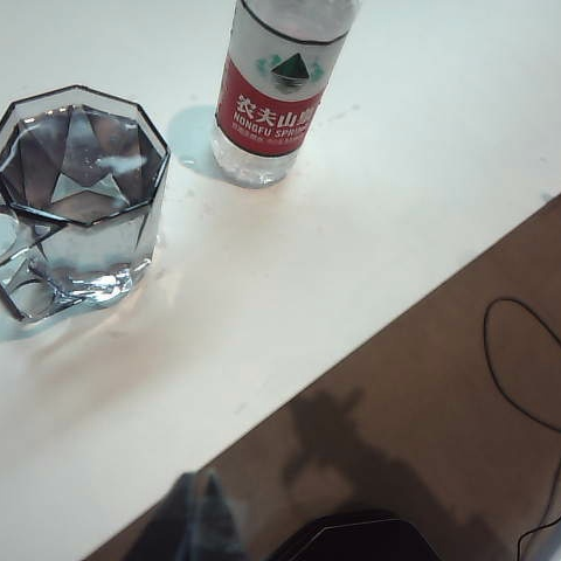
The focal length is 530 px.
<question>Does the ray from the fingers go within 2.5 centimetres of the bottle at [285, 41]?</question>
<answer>no</answer>
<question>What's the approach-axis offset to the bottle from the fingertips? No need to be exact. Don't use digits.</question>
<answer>twenty-five centimetres</answer>
